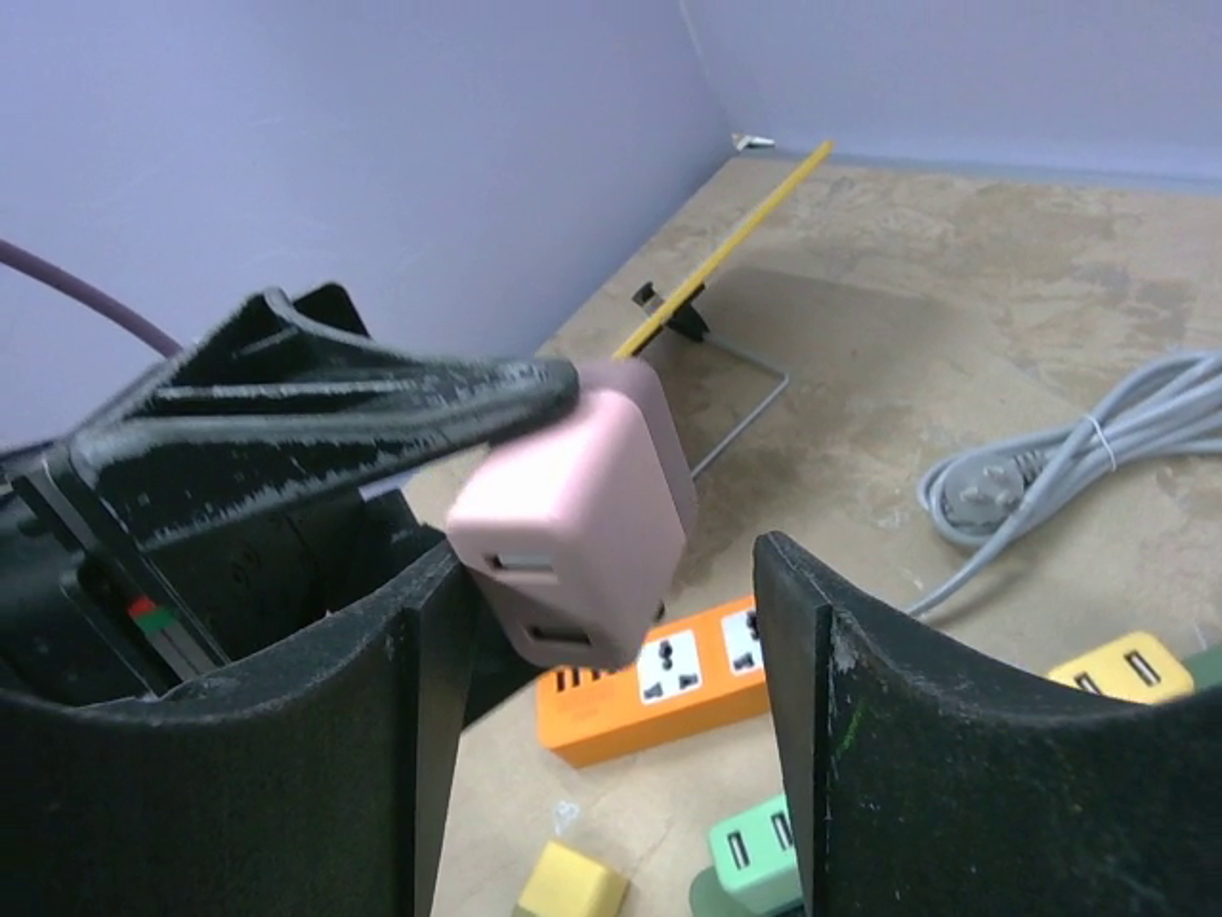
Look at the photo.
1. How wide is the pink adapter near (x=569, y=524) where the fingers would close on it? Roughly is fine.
Approximately 2 inches
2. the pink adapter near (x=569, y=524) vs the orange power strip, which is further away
The orange power strip
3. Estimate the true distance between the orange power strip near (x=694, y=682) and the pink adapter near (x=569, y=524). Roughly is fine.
Approximately 11 inches
